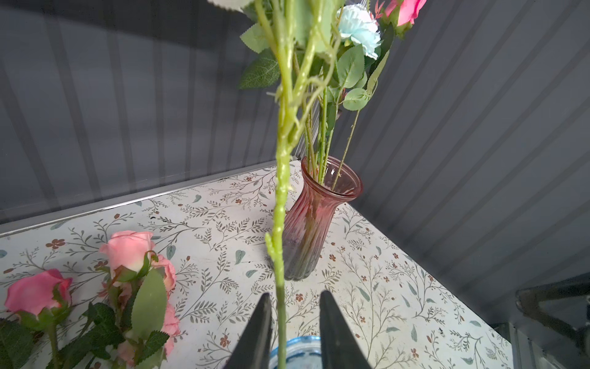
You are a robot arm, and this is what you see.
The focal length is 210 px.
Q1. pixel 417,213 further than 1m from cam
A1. No

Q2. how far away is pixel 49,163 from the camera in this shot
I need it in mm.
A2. 327mm.

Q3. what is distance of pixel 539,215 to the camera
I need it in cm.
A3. It's 43.2cm away.

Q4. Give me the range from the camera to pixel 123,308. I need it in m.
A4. It's 0.253m away.

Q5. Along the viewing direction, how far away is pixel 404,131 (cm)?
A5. Roughly 56.9cm from the viewpoint.

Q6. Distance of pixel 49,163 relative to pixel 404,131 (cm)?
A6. Roughly 73.9cm in a straight line.

